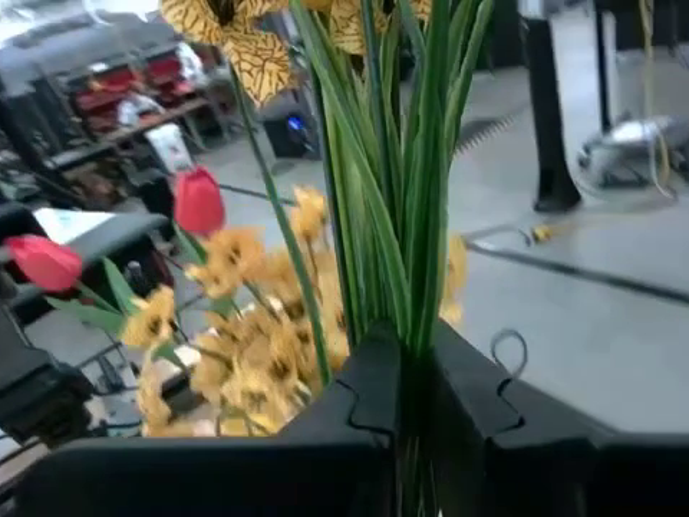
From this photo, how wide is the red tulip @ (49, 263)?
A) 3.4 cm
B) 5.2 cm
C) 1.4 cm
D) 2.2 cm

A) 3.4 cm

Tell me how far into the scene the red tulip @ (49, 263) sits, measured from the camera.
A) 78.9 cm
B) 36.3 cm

B) 36.3 cm

